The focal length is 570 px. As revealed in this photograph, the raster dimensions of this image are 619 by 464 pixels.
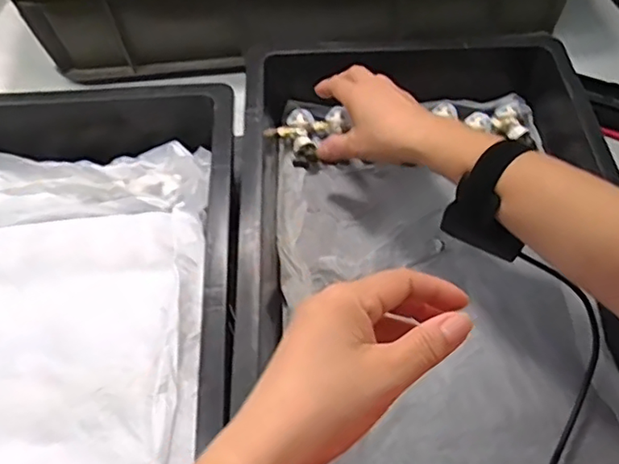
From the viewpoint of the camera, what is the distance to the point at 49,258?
19.41 inches

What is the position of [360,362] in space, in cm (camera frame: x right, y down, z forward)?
(2.3, 5.6, 24.0)

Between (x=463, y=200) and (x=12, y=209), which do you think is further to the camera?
(x=12, y=209)

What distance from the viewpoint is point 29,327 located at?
45.2 cm

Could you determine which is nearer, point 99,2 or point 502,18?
point 99,2

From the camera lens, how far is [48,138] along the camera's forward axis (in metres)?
0.577

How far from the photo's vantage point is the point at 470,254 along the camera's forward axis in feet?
1.619

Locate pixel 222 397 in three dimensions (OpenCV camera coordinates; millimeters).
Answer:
(-51, 102, 358)

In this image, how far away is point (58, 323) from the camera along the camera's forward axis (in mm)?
453

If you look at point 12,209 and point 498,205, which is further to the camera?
point 12,209

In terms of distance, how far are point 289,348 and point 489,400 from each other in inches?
9.31

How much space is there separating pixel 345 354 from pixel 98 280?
0.293 meters

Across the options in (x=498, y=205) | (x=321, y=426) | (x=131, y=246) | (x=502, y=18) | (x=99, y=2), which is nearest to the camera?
(x=321, y=426)

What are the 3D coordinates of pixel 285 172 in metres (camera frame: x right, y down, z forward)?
(-0.019, -0.056, 0.563)

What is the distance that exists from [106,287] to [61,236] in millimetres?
70

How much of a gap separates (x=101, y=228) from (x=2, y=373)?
5.33 inches

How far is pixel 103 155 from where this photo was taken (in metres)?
0.569

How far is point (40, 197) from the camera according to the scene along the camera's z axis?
20.76 inches

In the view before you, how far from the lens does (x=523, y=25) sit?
2.141 feet

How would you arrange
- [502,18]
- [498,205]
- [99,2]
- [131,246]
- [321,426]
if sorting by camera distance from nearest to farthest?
[321,426] → [498,205] → [131,246] → [99,2] → [502,18]

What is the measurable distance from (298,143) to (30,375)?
298 millimetres

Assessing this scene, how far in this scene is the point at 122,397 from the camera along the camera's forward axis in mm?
403

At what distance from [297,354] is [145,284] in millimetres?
251
